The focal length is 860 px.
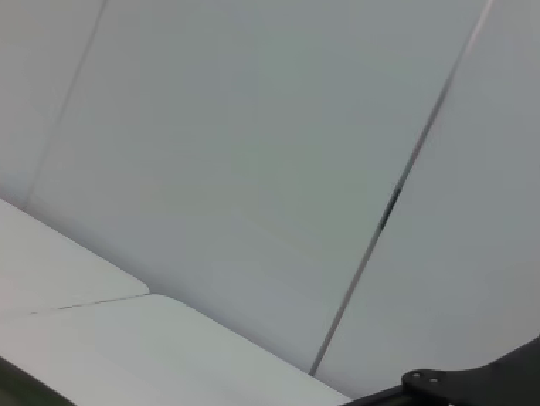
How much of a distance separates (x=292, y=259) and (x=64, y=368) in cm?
31.2

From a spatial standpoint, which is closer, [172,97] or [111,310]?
[111,310]

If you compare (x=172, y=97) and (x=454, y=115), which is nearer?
(x=454, y=115)

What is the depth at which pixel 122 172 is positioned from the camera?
0.941 meters

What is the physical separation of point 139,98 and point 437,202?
0.342 m

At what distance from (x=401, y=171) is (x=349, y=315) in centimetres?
14.9

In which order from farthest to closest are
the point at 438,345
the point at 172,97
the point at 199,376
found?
the point at 172,97
the point at 438,345
the point at 199,376

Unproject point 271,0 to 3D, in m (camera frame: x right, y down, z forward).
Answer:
(0.001, -0.210, 0.897)

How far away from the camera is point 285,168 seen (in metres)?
0.876

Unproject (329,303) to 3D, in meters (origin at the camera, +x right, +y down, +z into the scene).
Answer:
(0.058, 0.098, 0.854)

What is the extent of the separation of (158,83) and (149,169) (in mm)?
95

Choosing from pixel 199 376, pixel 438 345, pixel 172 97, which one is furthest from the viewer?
pixel 172 97

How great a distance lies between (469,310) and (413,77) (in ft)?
0.742

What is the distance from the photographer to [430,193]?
825mm

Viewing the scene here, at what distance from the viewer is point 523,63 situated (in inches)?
31.64

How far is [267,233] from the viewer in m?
0.879

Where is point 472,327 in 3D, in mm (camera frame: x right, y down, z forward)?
(186, 114, 811)

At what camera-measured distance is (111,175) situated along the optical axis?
946 millimetres

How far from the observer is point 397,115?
2.760 ft

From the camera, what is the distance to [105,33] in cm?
96.0

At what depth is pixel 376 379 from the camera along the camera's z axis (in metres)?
0.837

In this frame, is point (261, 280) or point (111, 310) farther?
point (261, 280)

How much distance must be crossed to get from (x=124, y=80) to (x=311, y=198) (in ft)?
0.839
